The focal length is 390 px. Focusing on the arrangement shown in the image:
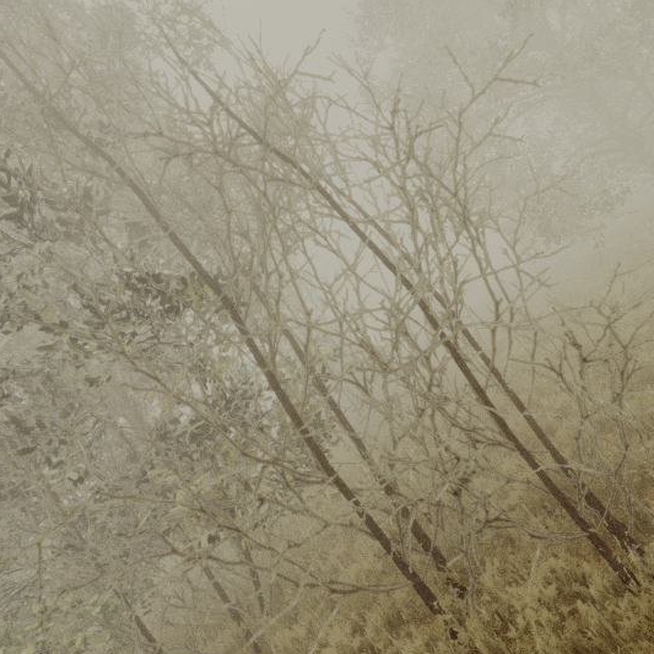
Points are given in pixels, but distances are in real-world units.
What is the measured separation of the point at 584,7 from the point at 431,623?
16.5 m

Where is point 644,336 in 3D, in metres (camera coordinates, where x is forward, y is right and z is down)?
(7.14, 5.94, 0.17)

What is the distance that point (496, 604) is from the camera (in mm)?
4224

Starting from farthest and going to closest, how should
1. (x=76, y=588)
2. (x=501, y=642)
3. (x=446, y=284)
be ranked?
(x=446, y=284) > (x=501, y=642) > (x=76, y=588)

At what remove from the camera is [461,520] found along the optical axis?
354cm

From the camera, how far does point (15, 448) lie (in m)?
6.94

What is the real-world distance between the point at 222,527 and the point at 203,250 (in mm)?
6722

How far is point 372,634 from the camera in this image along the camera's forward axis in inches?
200

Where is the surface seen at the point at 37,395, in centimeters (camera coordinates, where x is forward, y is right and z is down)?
(740, -526, 123)

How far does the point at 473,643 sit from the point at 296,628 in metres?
2.80

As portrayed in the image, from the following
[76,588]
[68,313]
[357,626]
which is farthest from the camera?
[68,313]

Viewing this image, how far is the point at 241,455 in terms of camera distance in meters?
3.85

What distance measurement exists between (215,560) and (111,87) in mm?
8755

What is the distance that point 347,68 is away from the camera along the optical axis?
12.5 ft

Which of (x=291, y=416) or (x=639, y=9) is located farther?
(x=639, y=9)

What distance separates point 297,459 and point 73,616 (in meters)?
3.23

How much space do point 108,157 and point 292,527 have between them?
8903mm

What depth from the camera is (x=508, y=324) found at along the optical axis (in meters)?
3.00

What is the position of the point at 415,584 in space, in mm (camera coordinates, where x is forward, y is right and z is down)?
(4493, 1003, 2881)

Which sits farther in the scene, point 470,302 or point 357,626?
point 470,302

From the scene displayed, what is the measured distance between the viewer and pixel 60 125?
6470mm

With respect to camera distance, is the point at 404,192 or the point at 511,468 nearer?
the point at 404,192

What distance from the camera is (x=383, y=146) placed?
17.9ft
